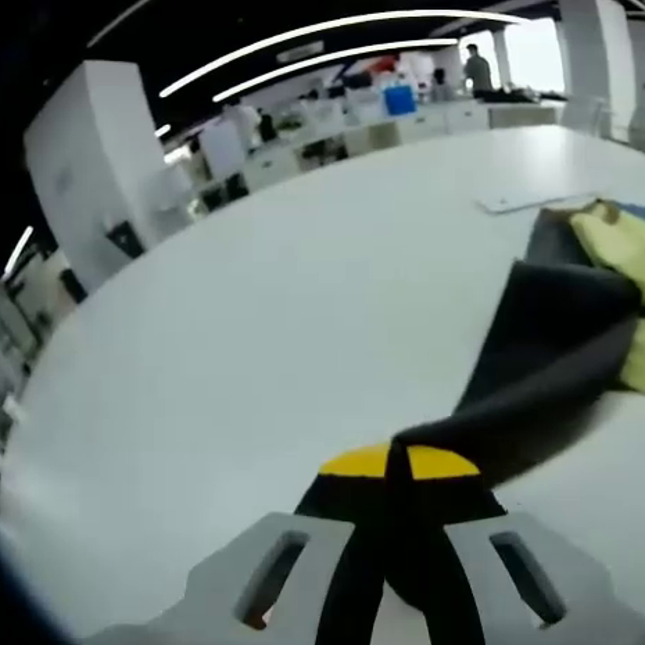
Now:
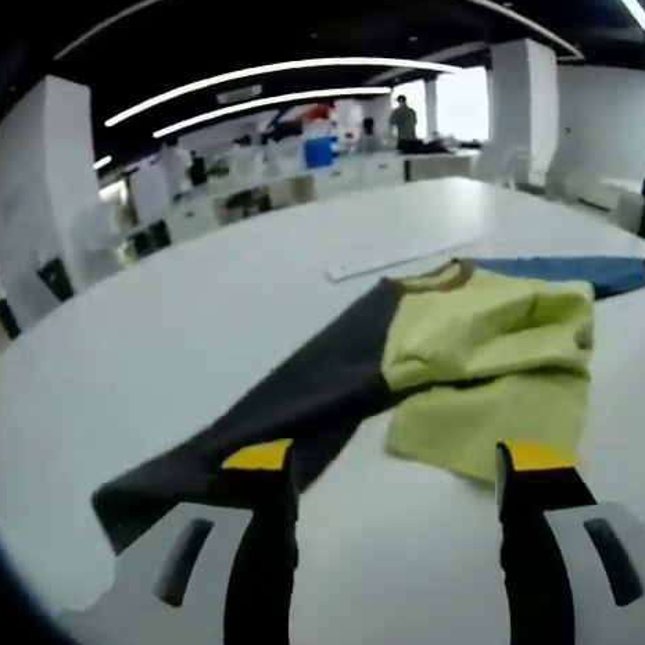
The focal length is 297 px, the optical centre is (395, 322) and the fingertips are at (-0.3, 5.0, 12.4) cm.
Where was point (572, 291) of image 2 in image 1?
out of view
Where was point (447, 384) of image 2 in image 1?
[642, 316]
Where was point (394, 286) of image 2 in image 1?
[562, 219]
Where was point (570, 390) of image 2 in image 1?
out of view
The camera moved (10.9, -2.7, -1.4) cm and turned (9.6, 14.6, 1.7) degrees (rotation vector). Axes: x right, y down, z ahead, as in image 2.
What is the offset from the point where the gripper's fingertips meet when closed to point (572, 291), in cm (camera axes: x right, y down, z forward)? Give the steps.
Same point in image 1: out of view, so can't triangulate
Depth ≈ 26.6 cm
Right of the camera ≈ 18.2 cm
Down from the camera ≈ -3.1 cm
From the fingertips = (right, down, depth) - fingertips = (18.2, -3.1, 26.6) - (-0.3, 5.0, 12.4) = (18.5, -8.1, 14.2) cm
Between the fingers? no
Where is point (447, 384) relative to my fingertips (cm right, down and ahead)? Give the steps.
Same point in image 1: (642, 316)
Lens distortion: too large to triangulate
Depth ≈ 23.7 cm
Right of the camera ≈ 4.2 cm
Down from the camera ≈ 5.1 cm
From the fingertips = (right, down, depth) - fingertips = (4.2, 5.1, 23.7) - (-0.3, 5.0, 12.4) = (4.5, 0.1, 11.3) cm
Between the fingers? no
